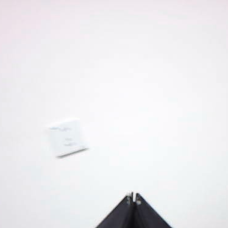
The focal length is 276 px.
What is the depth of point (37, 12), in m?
0.745
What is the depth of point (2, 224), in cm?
75.7
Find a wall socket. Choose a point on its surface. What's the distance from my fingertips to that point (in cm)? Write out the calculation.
Where the fingertips would meet: at (135, 213), depth ≈ 12.3 cm
Wall socket: at (66, 137), depth ≈ 78.1 cm
Ahead = object depth − fingertip depth = 78.1 − 12.3 = 65.8 cm
Right of the fingertips ≈ -18.9 cm
Down from the fingertips ≈ -5.6 cm
Total distance = √(ahead² + right² + down²) = √(65.8² + (-18.9)² + (-5.6)²) = 68.7 cm
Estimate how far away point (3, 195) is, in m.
0.753
